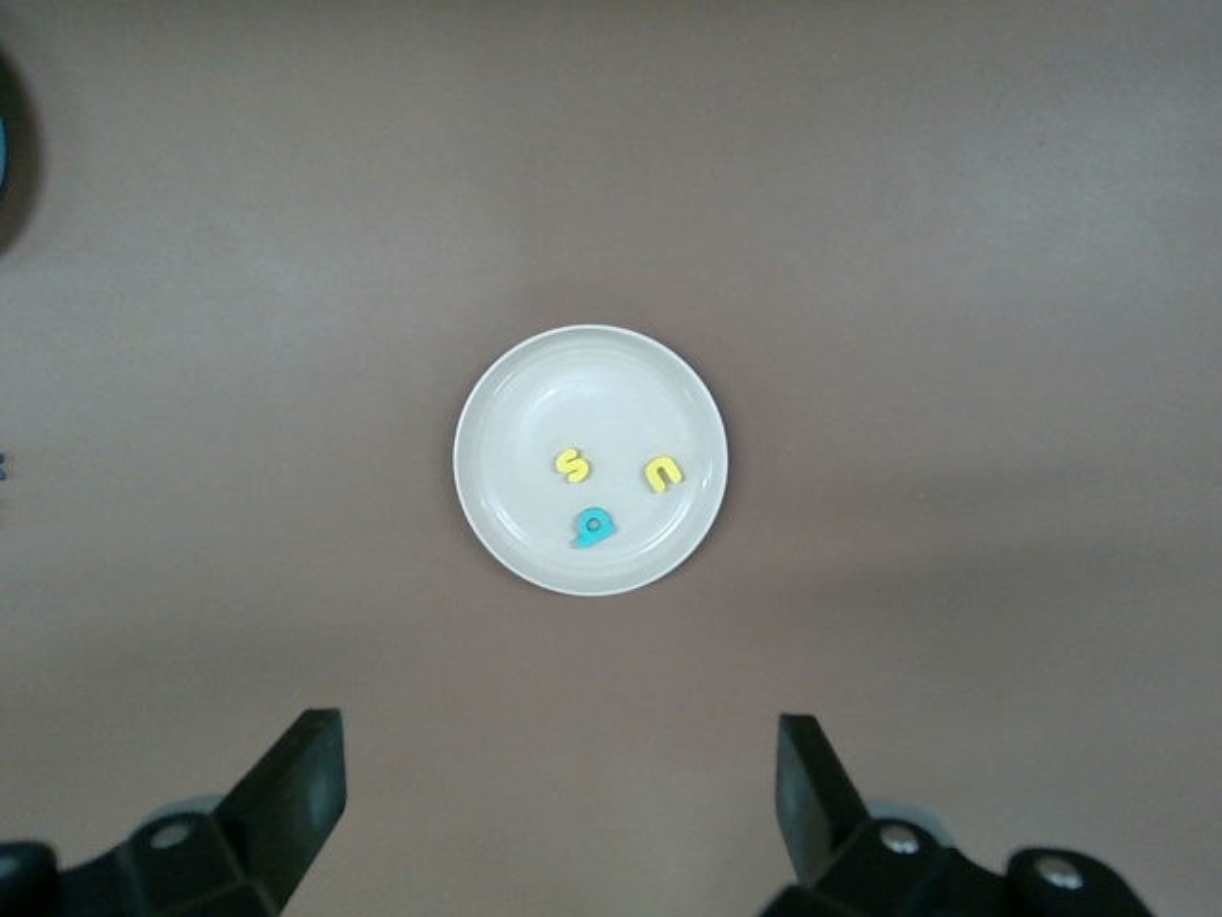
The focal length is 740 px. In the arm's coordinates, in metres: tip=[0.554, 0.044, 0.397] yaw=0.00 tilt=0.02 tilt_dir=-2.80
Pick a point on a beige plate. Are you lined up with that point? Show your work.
Beige plate: at (516, 390)
Spot straight below the gripper: (608, 475)
Gap right in the image ≈ -0.066 m
Gap up in the image ≈ 0.065 m
Image right, in the arm's axes = (cos(yaw), sin(yaw)) = (cos(0.00), sin(0.00)) = (1.000, 0.000)
Image up, in the arm's axes = (-sin(yaw), cos(yaw)) = (0.000, 1.000)
Move = gap right × image right + gap up × image up = -0.066 × (1.000, 0.000) + 0.065 × (0.000, 1.000) = (-0.066, 0.065) m
Target = tip + move = (0.554, 0.044) + (-0.066, 0.065) = (0.488, 0.109) m
Length of the move = √((-0.066)² + 0.065²) = 0.093 m
Lined up (within 0.02 m)? 0.093 ≥ 0.02, so no
